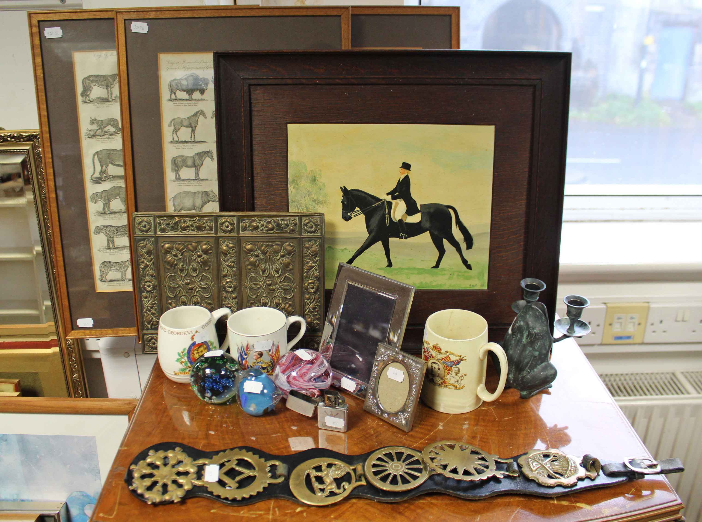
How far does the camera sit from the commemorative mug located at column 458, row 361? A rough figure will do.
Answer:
Its depth is about 77 centimetres.
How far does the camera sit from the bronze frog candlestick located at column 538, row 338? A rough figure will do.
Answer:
Its depth is about 80 centimetres.
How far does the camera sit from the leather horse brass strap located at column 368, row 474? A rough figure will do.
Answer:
Its depth is about 69 centimetres.
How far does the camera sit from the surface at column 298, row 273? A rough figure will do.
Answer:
Its depth is about 86 centimetres.
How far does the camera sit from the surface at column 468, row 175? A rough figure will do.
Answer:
Its depth is about 86 centimetres.
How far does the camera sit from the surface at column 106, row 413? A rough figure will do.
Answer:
Its depth is about 98 centimetres.
